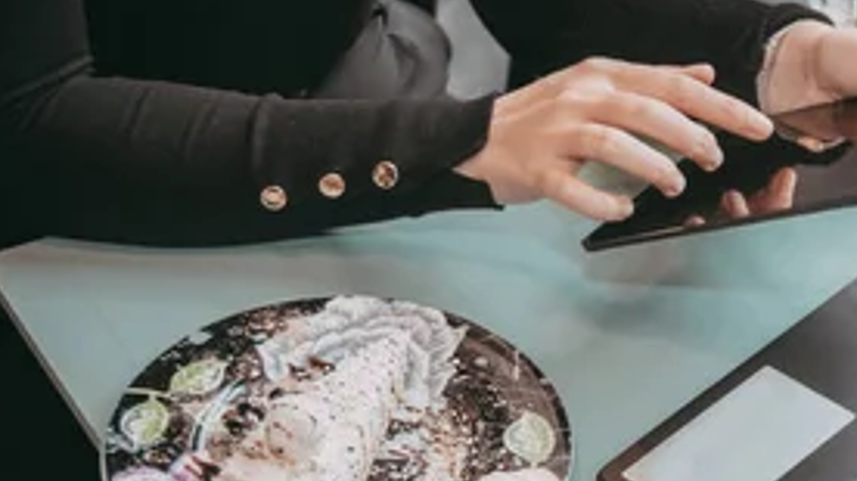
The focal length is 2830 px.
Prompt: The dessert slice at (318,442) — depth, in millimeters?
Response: 1229 mm

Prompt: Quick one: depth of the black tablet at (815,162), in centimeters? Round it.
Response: 141 cm

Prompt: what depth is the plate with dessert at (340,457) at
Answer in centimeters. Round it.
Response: 123 cm

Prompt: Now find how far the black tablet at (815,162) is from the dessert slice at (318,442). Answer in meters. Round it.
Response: 0.31 m

